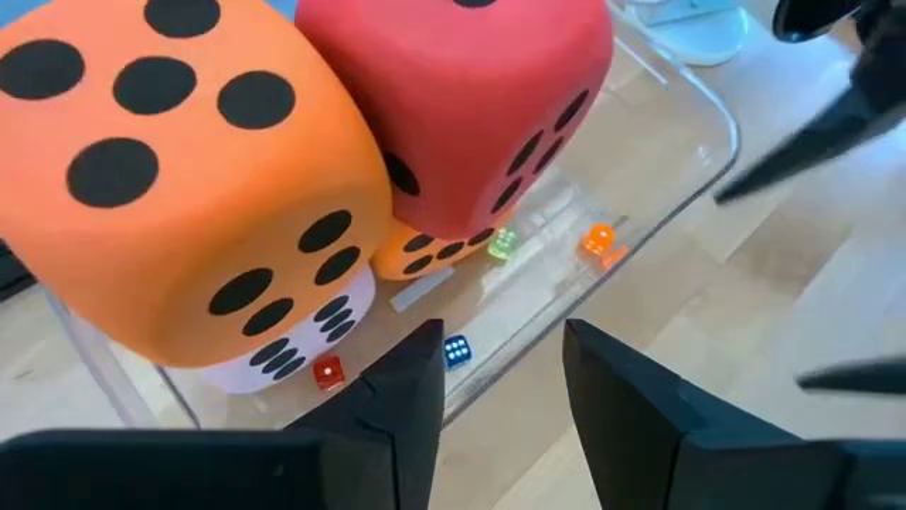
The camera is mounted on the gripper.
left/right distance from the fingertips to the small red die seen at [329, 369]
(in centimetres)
7.8cm to the left.
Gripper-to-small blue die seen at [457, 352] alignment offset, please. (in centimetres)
1.0cm to the left; 7.9cm down.
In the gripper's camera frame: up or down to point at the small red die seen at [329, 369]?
Down.
